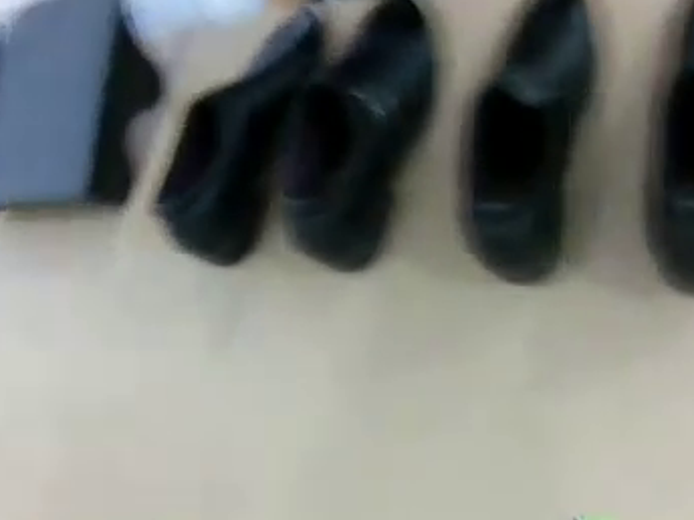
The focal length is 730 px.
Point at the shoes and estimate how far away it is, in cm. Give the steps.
Location: (527, 127)
Endpoints: (475, 117), (574, 136)
Size in pixels = √((574 - 475)² + (136 - 117)²) = 101 px
Actual size ≈ 6.9 cm
Depth = focal length · actual size / size in pixels = 730 · 6.9 / 101 = 49.9 cm
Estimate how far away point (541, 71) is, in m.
0.483
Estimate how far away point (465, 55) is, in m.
0.609
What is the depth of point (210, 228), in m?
0.591
